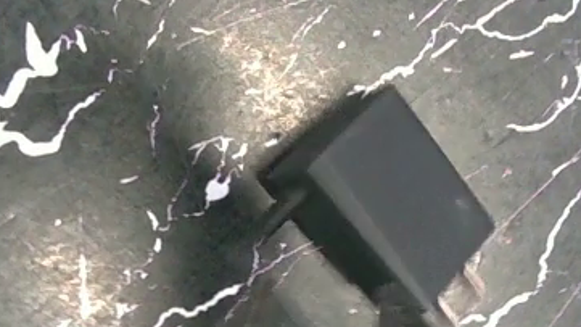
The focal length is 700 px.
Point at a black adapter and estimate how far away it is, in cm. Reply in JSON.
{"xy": [369, 184], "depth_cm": 18.1}
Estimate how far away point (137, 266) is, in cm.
19.2
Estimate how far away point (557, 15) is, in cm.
20.6
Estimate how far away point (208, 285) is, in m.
0.197
